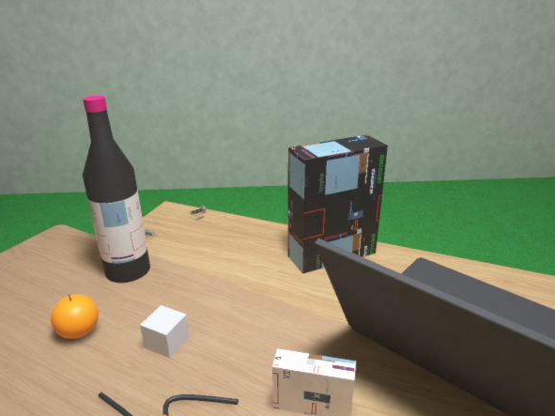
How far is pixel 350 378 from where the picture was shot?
475 mm

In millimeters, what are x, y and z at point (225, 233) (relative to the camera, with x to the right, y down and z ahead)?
(-103, 51, 880)

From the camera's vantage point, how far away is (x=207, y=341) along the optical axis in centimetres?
62.0

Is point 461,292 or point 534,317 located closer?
point 534,317

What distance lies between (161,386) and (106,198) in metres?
0.286

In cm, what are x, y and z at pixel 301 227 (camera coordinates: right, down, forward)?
(4.0, 3.2, 72.0)

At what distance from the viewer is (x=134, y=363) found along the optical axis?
0.585 meters

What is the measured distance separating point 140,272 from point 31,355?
20.0 centimetres

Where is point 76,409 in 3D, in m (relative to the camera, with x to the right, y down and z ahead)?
(-0.237, 0.239, 0.524)

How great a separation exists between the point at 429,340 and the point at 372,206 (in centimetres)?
30.3

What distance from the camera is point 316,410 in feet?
1.669

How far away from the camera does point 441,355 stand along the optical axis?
50.4 cm

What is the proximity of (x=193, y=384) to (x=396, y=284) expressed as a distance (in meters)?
0.291

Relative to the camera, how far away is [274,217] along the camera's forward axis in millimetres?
2883

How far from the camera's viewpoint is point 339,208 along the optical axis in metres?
0.728

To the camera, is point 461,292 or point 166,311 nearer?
point 166,311

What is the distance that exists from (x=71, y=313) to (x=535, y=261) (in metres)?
2.492

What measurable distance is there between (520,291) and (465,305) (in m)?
0.392

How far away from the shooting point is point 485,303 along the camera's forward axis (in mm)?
666

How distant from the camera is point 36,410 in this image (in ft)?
1.718
